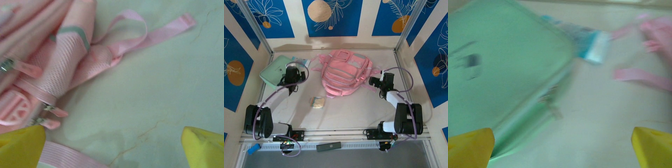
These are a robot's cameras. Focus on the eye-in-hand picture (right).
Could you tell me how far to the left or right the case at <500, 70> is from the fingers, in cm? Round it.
8 cm to the left.
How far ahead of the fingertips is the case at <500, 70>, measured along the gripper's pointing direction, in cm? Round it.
10 cm or so.
